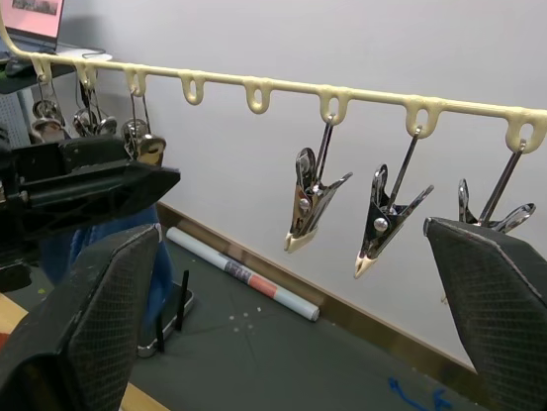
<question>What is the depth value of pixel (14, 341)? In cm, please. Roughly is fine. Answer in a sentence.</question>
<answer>The z-distance from the camera to pixel (14, 341) is 6 centimetres.</answer>
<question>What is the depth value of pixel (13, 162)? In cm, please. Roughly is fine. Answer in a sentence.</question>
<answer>The z-distance from the camera to pixel (13, 162) is 15 centimetres.</answer>
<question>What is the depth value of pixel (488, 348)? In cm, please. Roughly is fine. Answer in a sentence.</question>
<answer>The z-distance from the camera to pixel (488, 348) is 8 centimetres.</answer>
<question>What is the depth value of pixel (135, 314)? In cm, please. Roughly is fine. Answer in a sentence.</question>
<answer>The z-distance from the camera to pixel (135, 314) is 9 centimetres.</answer>
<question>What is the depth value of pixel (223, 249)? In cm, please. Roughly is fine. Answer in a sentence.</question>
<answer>The z-distance from the camera to pixel (223, 249) is 130 centimetres.</answer>
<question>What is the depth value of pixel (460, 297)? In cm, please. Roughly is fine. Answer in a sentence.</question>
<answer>The z-distance from the camera to pixel (460, 297) is 9 centimetres.</answer>
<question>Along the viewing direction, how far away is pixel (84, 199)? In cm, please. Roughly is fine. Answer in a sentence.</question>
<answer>The camera sees pixel (84, 199) at a depth of 17 centimetres.</answer>
